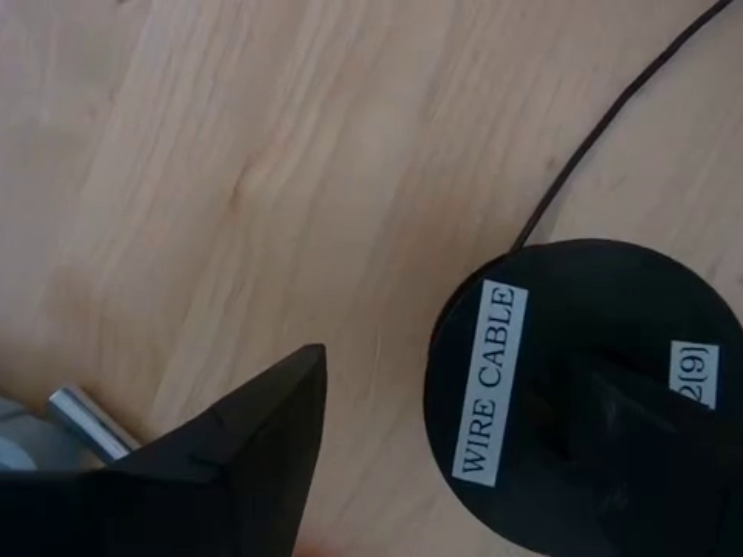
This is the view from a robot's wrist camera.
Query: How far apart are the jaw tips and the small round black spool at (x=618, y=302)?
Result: 3.9 cm
